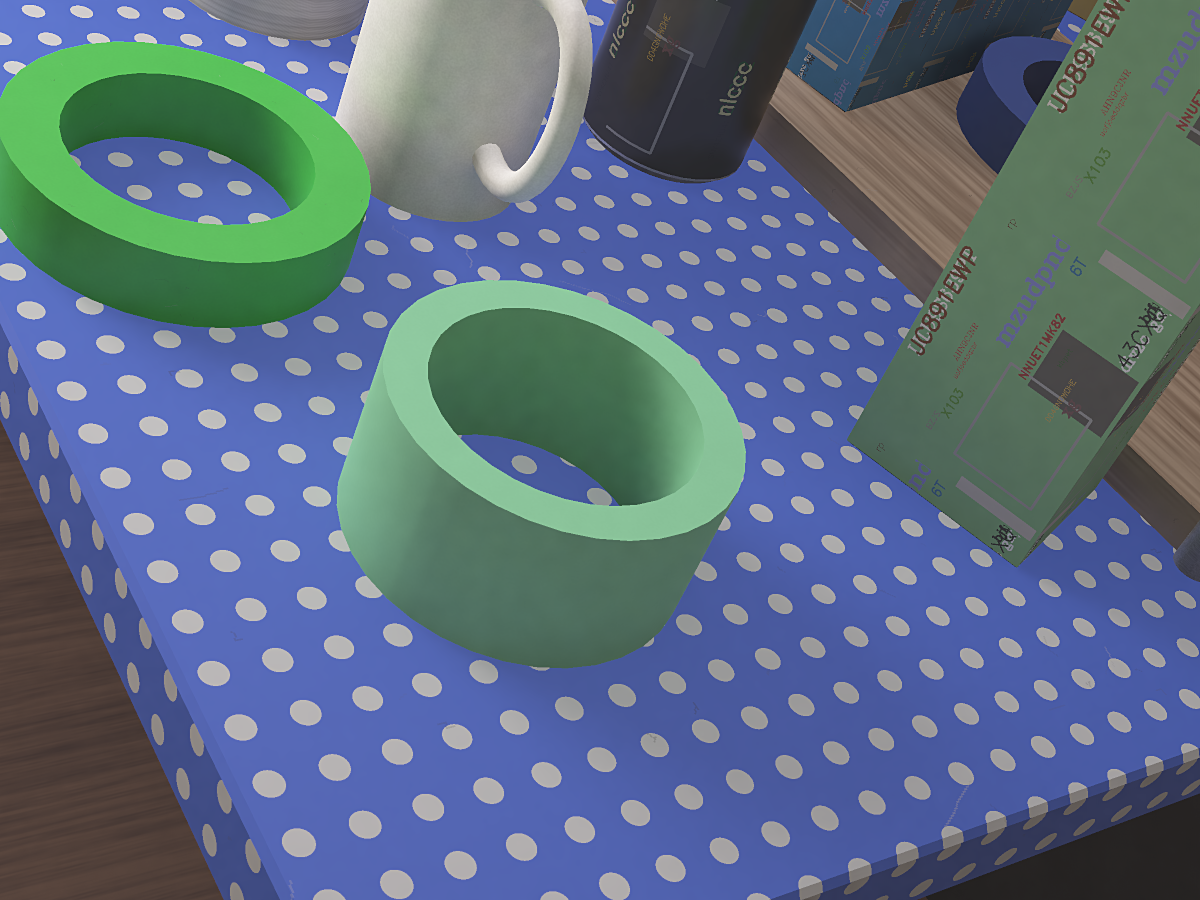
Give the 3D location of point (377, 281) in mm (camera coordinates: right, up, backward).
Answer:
(-69, 52, -568)

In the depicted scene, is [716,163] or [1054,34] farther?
[1054,34]

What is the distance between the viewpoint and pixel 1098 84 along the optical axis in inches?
19.62

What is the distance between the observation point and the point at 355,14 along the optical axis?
0.672m

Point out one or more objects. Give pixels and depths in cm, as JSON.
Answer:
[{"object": "mug", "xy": [466, 101], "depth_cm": 57.5}]

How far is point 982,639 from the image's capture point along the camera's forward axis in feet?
1.770

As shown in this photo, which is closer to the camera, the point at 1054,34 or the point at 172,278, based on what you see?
the point at 172,278

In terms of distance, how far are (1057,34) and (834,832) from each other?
1.714 ft

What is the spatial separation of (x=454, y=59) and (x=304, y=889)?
27.5 cm

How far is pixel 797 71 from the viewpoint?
73.5 cm

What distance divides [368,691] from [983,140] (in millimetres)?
405

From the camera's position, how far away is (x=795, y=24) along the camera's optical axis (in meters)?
0.641

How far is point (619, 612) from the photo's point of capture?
1.523ft

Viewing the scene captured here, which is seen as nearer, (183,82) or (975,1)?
(183,82)

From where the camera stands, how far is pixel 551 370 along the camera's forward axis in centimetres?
51.7

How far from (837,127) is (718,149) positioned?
7.3 cm

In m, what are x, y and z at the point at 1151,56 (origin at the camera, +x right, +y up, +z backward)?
(0.147, 0.105, -0.487)

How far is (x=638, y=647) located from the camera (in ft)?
1.597
